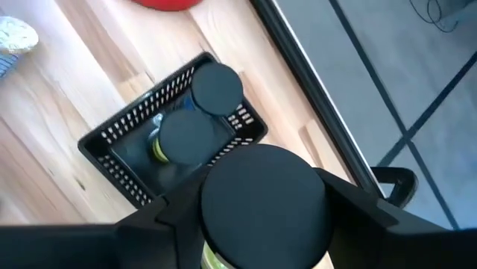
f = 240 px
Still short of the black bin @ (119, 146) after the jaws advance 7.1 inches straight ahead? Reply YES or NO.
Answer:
NO
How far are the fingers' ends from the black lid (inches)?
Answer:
1.2
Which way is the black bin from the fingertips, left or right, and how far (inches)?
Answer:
left by 5.5
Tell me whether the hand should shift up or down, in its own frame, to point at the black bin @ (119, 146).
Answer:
down
